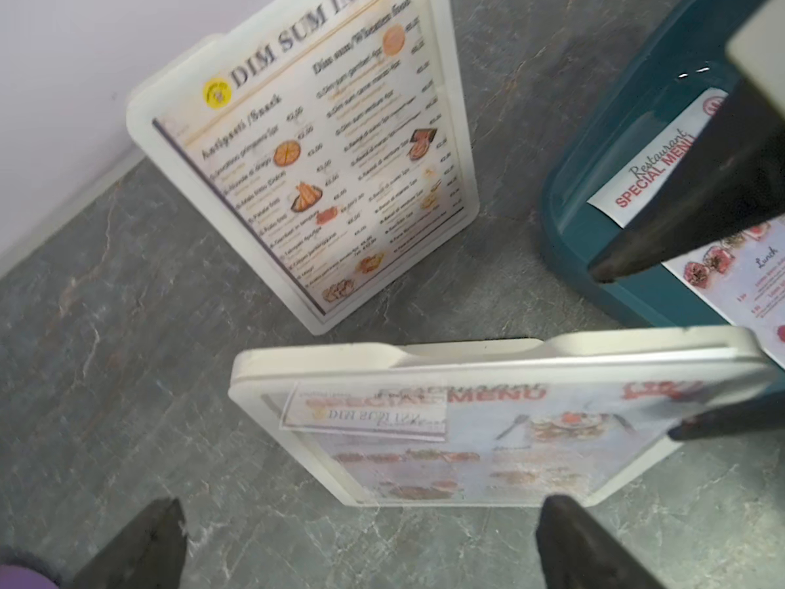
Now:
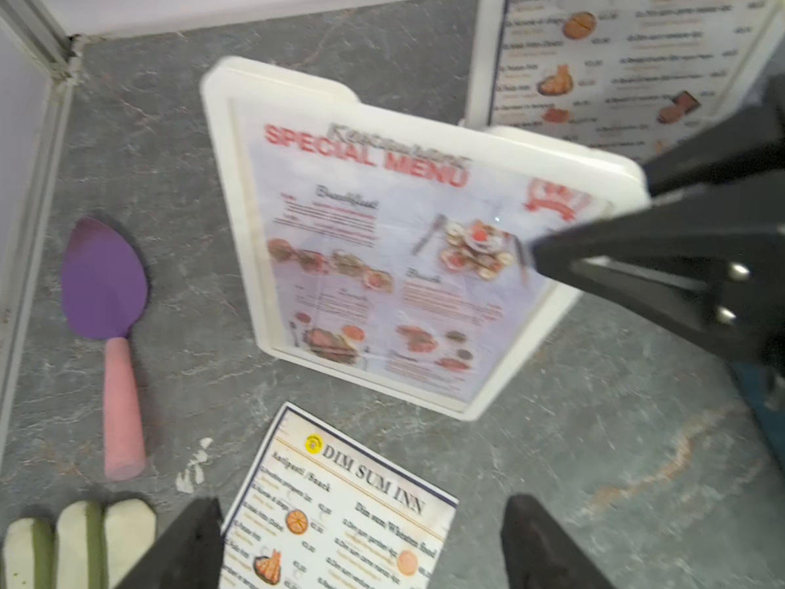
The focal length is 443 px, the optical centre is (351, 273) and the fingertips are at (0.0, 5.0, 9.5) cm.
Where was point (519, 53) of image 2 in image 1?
[254, 202]
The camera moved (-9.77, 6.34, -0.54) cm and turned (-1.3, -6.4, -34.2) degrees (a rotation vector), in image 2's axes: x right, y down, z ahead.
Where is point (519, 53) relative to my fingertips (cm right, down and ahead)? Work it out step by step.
Same point in image 1: (254, 202)
Lens distortion: small
Corrected for the turn = (254, 202) rotated by (1.3, 6.4, 34.2) degrees = (360, 165)
Parallax in x = 360 - 519 = -159 px
Pixels from centre = 360 - 351 = 9 px
Depth = (focal length * move right - pixels from centre * move ahead) / parallax = (443 * (-9.77) - 9 * (-0.54)) / (-159) = (-4328.11 - (-4.86)) / (-159) = -4323.25 / (-159) = 27.2 cm
Right of the camera ~ 10.3 cm
Down from the camera ~ -12.6 cm
Offset = (right, down, depth) - fingertips = (10.3, -12.6, 27.2) - (0.0, 5.0, 9.5) = (10.3, -17.6, 17.7) cm
Is that point where the fingertips would close? no
